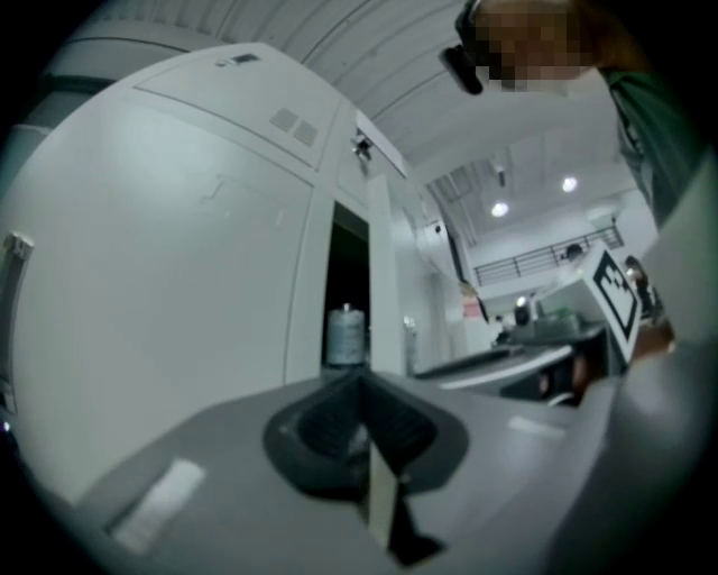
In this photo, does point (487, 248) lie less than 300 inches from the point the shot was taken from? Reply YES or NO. YES
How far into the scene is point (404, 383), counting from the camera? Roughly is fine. 3 inches
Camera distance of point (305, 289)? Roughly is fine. 5 inches
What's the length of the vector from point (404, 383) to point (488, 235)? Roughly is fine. 299 inches
